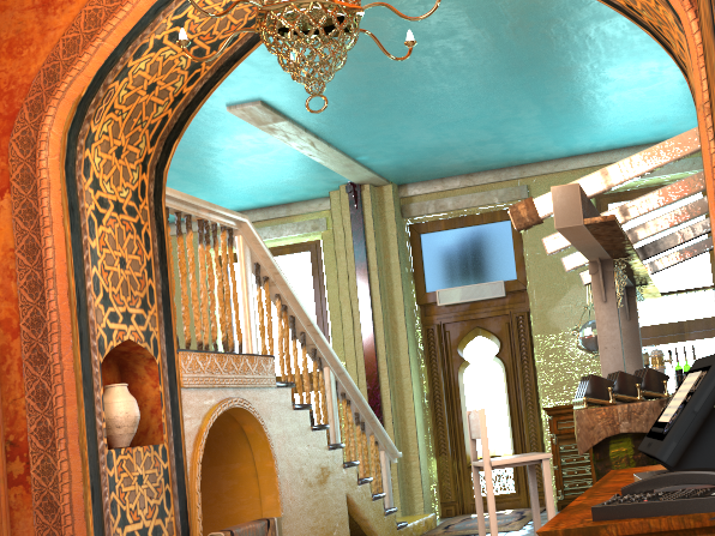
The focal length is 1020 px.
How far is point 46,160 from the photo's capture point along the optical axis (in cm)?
618

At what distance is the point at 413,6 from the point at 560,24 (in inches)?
53.8

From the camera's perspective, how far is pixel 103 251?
651 cm

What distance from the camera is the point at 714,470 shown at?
204 cm

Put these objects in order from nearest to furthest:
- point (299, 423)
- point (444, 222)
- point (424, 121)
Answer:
point (299, 423), point (424, 121), point (444, 222)

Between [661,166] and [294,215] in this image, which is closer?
[661,166]

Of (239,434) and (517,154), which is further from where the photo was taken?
(517,154)

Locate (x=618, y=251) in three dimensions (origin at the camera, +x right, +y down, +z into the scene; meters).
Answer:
(1.87, -0.13, 7.21)

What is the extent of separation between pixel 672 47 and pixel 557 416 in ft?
22.9

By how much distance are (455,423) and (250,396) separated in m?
5.86

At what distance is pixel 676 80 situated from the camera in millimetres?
10230

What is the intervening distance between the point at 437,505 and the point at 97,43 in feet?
28.7

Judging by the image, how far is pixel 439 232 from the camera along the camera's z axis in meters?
13.7

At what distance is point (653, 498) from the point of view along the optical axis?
1978 millimetres

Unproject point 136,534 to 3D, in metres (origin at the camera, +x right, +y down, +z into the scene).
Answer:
(-1.27, 1.60, 6.35)

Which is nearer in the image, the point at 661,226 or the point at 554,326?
the point at 661,226

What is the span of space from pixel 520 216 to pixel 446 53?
296 centimetres

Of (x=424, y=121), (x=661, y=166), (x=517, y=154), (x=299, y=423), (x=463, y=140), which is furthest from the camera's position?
(x=517, y=154)

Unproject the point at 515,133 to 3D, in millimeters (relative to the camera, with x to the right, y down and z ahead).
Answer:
(1787, -1544, 11726)

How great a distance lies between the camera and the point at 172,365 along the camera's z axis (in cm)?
704

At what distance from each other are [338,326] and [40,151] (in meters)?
7.98

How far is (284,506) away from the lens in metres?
8.33

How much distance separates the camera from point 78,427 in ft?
19.7
